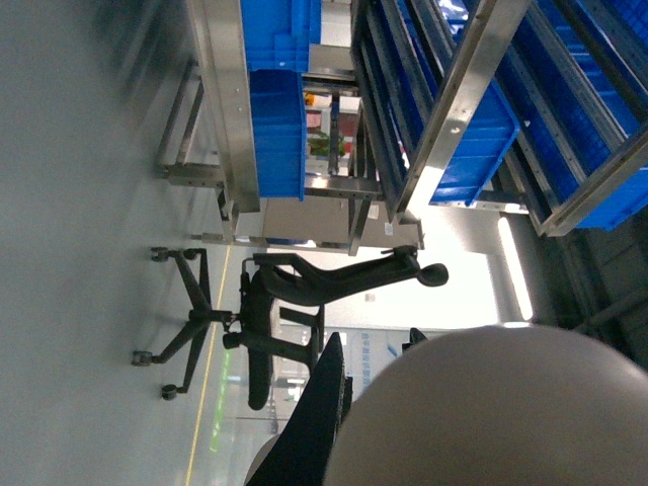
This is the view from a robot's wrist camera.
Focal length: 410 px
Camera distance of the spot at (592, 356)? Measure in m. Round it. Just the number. 0.07
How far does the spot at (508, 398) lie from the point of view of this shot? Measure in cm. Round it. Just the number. 6
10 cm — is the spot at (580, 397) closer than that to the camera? yes
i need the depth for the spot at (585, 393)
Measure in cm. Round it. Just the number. 6
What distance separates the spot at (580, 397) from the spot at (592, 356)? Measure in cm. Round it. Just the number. 1
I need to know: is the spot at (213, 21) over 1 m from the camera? no
